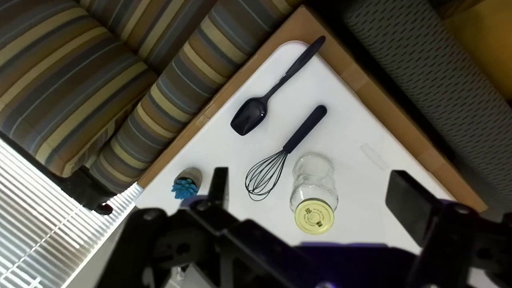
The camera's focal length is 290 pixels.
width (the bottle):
3.3 in.
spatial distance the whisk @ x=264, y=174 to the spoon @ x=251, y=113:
6.3 in.
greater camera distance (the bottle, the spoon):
The spoon.
